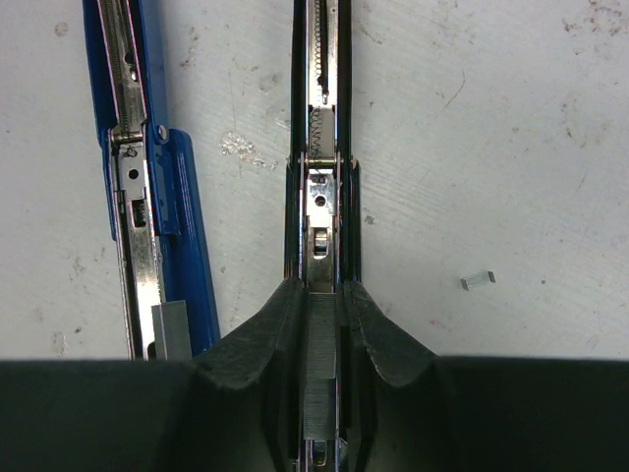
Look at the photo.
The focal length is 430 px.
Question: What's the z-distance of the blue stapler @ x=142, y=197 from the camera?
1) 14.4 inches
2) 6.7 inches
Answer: 2

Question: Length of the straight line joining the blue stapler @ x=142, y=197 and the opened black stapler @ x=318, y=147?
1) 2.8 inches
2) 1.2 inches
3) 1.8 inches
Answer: 1

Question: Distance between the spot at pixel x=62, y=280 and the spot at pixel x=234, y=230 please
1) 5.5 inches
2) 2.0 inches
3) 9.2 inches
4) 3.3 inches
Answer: 4

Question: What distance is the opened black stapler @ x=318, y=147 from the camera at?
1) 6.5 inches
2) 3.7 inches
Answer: 1

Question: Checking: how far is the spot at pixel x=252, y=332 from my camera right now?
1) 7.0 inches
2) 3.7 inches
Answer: 2

